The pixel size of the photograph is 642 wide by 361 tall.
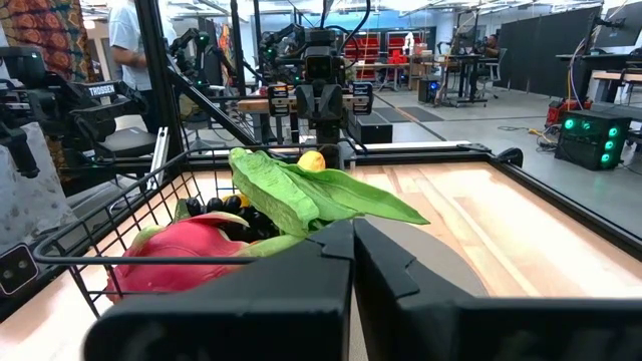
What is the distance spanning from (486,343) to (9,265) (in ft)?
1.58

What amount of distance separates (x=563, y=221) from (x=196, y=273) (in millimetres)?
519

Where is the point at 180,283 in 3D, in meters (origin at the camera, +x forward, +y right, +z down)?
(0.231, -0.102, 0.074)

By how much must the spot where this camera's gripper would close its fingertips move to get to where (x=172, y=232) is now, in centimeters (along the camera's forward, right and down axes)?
(14.4, -12.8, 2.2)

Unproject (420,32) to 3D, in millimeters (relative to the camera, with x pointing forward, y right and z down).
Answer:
(5057, 1550, -2321)

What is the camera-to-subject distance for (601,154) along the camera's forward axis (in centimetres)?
304.9

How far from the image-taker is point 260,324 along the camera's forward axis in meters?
0.03

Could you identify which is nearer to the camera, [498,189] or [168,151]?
[498,189]

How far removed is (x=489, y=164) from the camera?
2.421 feet

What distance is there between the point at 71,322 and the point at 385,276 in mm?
385

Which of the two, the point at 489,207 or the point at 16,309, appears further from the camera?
the point at 489,207

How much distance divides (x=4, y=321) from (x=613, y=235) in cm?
71.1

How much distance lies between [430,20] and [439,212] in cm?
548.9

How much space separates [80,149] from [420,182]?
2.713 ft

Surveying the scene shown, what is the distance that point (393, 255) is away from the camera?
3.11 inches

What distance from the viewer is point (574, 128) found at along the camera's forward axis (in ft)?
10.49

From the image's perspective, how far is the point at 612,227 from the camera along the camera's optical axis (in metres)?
0.43

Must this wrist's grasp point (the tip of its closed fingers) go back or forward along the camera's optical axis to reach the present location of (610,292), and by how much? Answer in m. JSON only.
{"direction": "forward", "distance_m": 0.226}

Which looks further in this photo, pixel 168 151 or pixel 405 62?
pixel 405 62

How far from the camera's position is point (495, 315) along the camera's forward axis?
3.5 centimetres

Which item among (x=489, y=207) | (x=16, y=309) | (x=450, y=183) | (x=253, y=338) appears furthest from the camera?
(x=450, y=183)

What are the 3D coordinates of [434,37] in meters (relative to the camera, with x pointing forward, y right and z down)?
(5.087, 1.782, -2.257)

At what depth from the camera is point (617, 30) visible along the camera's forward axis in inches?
131.97

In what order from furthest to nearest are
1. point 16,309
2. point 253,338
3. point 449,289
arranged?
1. point 16,309
2. point 449,289
3. point 253,338

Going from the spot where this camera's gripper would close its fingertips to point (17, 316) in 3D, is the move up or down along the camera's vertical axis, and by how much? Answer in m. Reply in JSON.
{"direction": "down", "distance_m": 0.121}

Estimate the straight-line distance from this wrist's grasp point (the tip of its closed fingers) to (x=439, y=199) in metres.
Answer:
0.51

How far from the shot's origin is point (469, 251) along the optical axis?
414 mm
